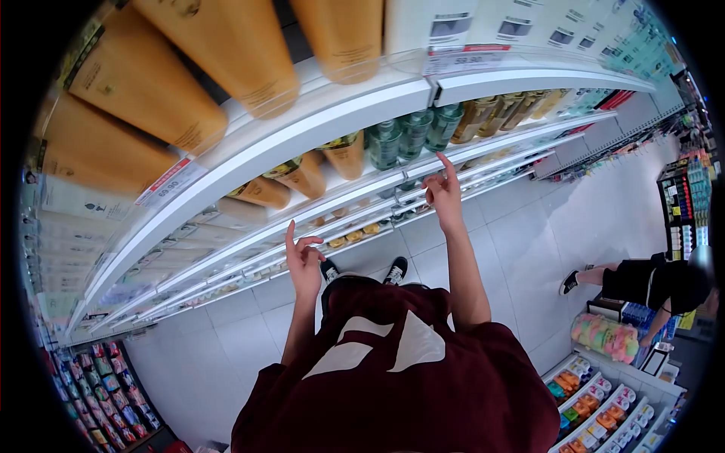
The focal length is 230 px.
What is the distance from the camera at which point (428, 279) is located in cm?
148.2

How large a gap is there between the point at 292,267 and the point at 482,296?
0.381 meters

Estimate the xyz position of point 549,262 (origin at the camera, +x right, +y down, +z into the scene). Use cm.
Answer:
(137.1, 24.2, 141.2)

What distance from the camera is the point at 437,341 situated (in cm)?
28.0

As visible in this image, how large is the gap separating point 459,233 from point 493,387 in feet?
0.950

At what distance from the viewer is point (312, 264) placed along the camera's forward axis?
424 mm

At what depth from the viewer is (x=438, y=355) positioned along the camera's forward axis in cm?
25.0

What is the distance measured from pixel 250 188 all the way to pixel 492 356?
453 mm

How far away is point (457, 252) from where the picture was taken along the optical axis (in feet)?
1.414

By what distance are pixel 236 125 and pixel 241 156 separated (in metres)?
0.040

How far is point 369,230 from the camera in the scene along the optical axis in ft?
3.992

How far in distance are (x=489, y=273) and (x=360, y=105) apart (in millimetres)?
1597

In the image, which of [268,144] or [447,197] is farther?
[447,197]

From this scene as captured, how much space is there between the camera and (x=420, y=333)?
29.8cm

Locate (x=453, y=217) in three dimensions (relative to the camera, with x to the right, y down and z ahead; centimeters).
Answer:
(15.1, -2.7, 42.1)

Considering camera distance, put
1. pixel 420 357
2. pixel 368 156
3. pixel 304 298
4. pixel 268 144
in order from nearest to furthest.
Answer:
1. pixel 268 144
2. pixel 420 357
3. pixel 304 298
4. pixel 368 156

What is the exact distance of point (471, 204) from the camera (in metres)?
1.483

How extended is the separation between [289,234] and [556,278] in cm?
193.8

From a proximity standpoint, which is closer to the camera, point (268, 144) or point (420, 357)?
point (268, 144)

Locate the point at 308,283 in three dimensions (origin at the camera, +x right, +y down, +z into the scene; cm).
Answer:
(-12.1, 9.8, 41.5)

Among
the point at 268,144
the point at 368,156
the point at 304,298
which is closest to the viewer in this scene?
the point at 268,144

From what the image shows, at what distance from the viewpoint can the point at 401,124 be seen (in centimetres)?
37.6
